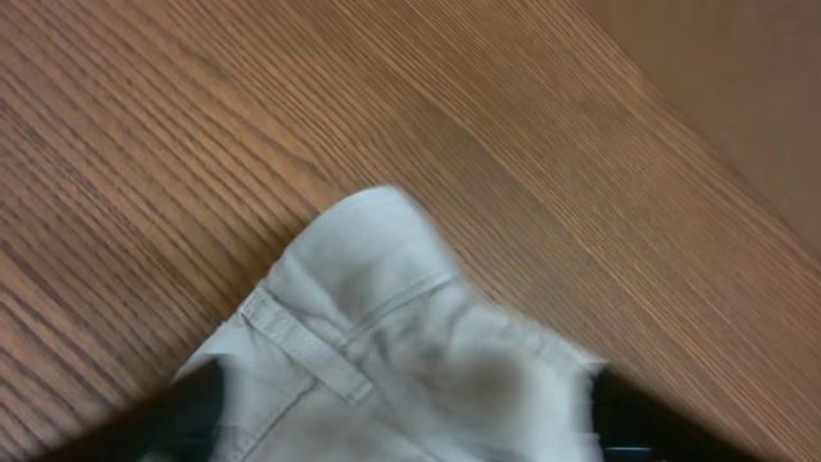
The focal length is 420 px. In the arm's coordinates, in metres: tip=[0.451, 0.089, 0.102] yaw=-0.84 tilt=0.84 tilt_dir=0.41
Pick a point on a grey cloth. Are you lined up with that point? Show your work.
Grey cloth: pixel (389, 371)
Where the gripper would land if lowered straight down: (332, 375)
Error right in the image ≈ 0.027 m
Error up in the image ≈ 0.002 m
Image right, in the arm's axes = (cos(yaw), sin(yaw)) = (cos(-0.84), sin(-0.84)) = (0.667, -0.745)
Image up, in the arm's axes = (-sin(yaw), cos(yaw)) = (0.745, 0.667)
Move = error right × image right + error up × image up = 0.027 × (0.667, -0.745) + 0.002 × (0.745, 0.667) = (0.019, -0.019) m
New position = tip + move = (0.451, 0.089) + (0.019, -0.019) = (0.470, 0.070) m
Distance to move = √(0.019² + (-0.019)²) = 0.027 m
Lined up (within 0.02 m)? 0.027 ≥ 0.02, so no
